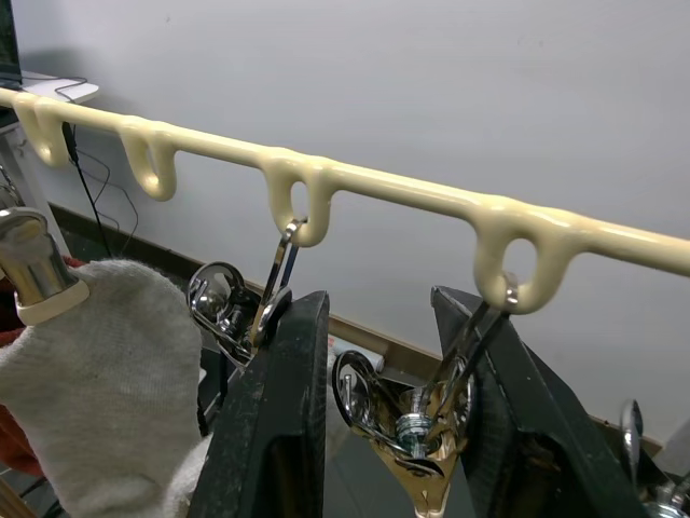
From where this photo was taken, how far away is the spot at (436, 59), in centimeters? Roughly 71.2 cm.
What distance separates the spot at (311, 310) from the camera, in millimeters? Roughly 83 mm.
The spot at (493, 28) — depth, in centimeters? Roughly 65.7 cm.
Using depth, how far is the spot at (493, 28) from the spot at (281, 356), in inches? Roughly 29.0 in.
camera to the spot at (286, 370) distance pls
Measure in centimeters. Roughly 6.9 cm.
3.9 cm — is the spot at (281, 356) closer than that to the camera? No.
